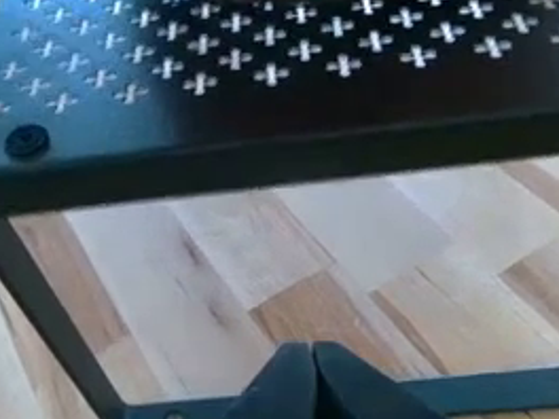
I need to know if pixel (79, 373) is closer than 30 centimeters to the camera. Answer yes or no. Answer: Yes.
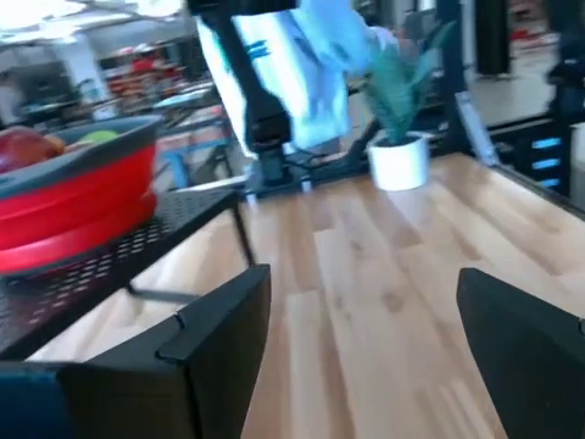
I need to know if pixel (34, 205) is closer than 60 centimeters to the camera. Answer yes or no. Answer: Yes.
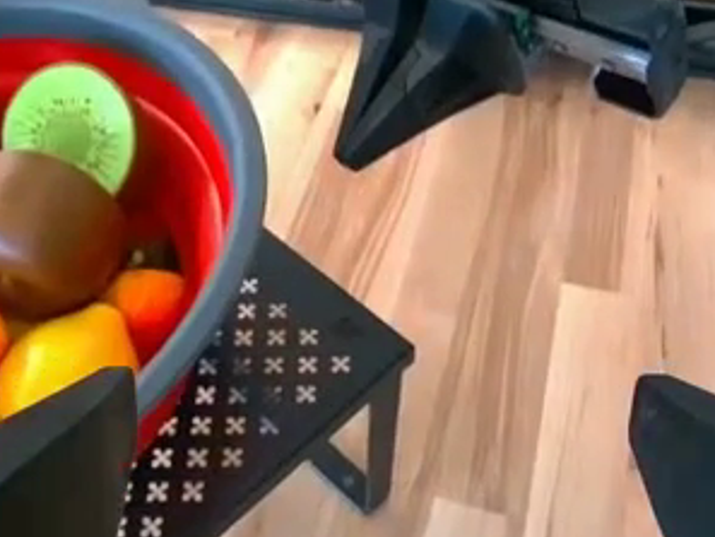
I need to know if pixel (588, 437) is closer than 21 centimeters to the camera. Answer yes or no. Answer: No.
